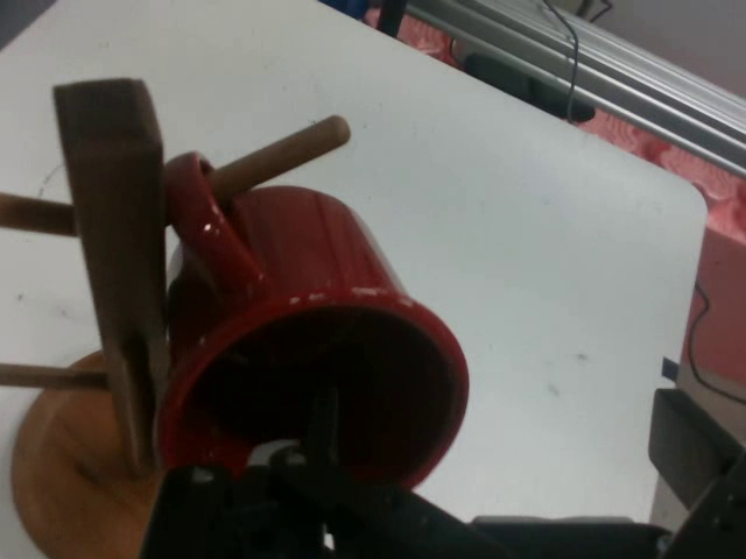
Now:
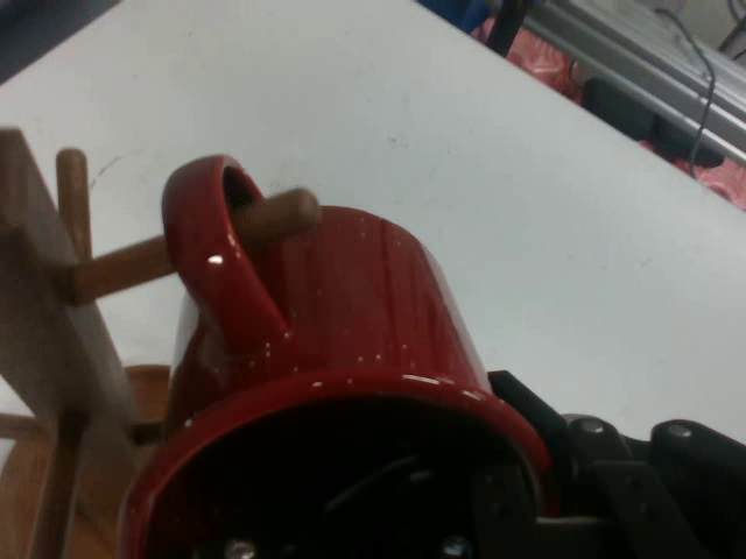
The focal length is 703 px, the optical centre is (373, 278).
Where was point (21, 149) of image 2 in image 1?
[139, 100]
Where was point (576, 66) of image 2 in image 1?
[455, 45]
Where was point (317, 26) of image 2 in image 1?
[224, 26]
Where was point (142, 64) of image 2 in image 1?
[66, 78]
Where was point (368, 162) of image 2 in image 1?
hidden
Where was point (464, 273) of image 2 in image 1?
[397, 230]
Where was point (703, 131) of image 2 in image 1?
[574, 87]
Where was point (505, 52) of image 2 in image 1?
[395, 36]
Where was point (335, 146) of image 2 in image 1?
[262, 133]
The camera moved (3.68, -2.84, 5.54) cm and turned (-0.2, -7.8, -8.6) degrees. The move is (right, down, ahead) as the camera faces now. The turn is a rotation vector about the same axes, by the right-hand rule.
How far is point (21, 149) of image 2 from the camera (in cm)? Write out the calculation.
Same point in image 1: (139, 100)
Lens distortion: small
With the camera's turn undone = (139, 100) rotated by (0.2, 7.8, 8.6) degrees = (269, 78)
Disparity in x = 269 - 21 = 248 px
Pixels from centre = 269 - 373 = -104 px
Depth = (focal length * move right - pixels from centre * move ahead) / disparity = (703 * 3.68 - (-104) * 5.54) / 248 = (2587.04 - (-576.16)) / 248 = 3163.2 / 248 = 12.8 cm
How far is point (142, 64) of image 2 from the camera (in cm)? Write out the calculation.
Same point in image 1: (66, 78)
Lens distortion: small
With the camera's turn undone = (66, 78) rotated by (0.2, 7.8, 8.6) degrees = (205, 50)
Disparity in x = 205 - 142 = 63 px
Pixels from centre = 205 - 373 = -168 px
Depth = (focal length * move right - pixels from centre * move ahead) / disparity = (703 * 3.68 - (-168) * 5.54) / 63 = (2587.04 - (-930.72)) / 63 = 3517.76 / 63 = 55.8 cm
